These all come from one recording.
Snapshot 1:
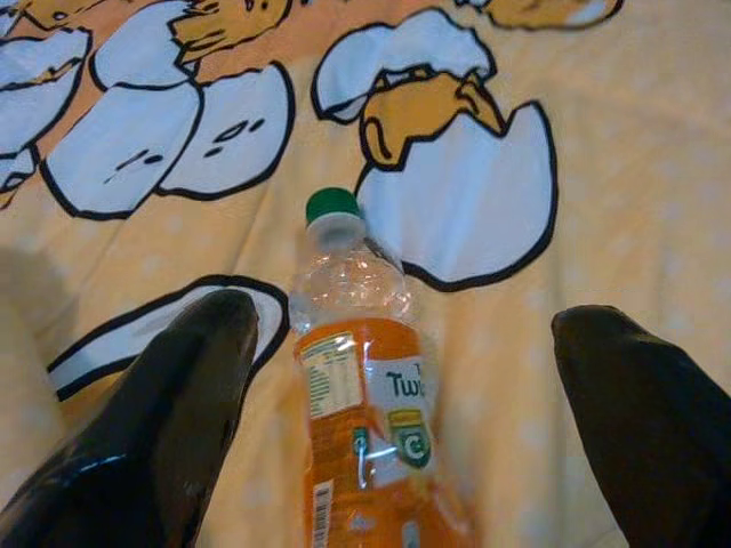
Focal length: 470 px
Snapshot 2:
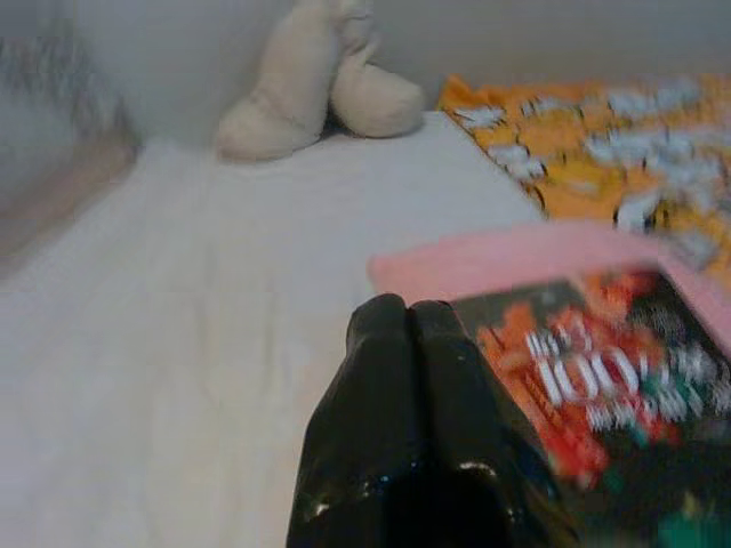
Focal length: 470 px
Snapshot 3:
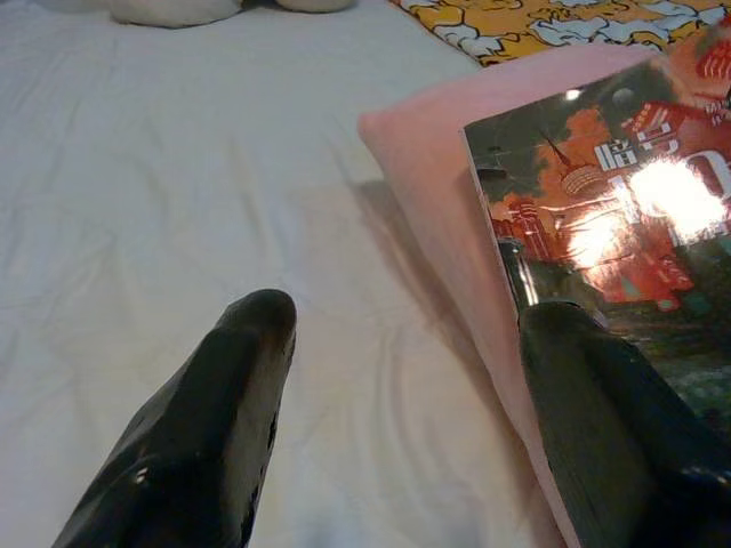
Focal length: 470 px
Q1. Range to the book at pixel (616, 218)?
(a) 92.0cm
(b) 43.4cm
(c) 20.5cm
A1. c

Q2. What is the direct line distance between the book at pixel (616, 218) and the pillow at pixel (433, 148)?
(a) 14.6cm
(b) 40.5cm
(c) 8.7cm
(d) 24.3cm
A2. a

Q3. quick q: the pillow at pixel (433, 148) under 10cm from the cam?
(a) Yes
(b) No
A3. b

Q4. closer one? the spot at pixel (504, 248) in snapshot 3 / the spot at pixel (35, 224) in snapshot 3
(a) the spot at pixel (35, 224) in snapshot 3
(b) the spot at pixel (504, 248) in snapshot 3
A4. b

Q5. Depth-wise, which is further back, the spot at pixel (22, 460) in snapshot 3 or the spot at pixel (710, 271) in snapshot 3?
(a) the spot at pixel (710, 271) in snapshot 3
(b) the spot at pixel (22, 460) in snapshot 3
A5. b

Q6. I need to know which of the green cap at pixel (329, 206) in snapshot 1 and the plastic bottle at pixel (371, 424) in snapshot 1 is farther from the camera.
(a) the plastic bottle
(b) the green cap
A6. b

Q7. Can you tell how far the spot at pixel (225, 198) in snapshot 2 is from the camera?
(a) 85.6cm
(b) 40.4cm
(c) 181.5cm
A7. a

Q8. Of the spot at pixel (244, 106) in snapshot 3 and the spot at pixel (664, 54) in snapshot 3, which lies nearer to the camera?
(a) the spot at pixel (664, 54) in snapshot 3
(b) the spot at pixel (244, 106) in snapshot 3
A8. a

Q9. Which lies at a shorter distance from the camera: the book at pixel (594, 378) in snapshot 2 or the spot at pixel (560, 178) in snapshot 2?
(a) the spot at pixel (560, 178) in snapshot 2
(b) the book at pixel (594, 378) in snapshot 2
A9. b

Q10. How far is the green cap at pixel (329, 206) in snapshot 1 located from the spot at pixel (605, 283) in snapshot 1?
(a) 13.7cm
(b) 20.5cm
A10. a

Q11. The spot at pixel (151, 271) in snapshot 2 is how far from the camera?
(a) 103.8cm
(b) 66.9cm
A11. b

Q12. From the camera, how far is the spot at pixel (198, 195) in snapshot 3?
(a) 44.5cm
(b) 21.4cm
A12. a

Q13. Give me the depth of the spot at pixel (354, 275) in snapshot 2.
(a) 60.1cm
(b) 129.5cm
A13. a

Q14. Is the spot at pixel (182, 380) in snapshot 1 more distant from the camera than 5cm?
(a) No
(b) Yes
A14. b

